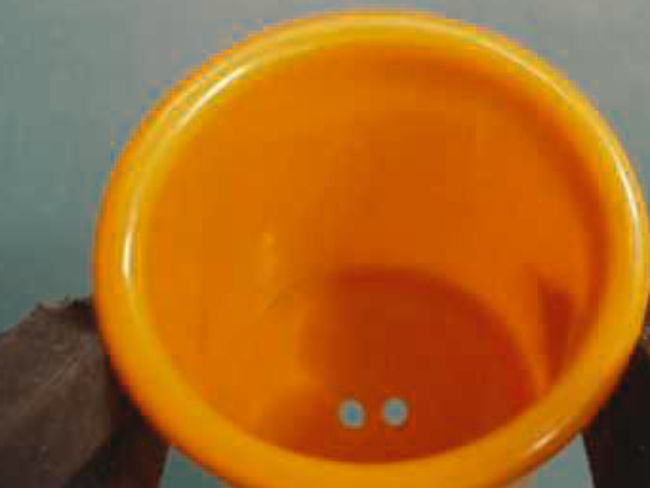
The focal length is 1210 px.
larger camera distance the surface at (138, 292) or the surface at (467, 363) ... surface at (467, 363)
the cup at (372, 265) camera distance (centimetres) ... 16.1
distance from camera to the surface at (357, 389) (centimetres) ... 16.3
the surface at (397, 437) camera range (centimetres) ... 16.4
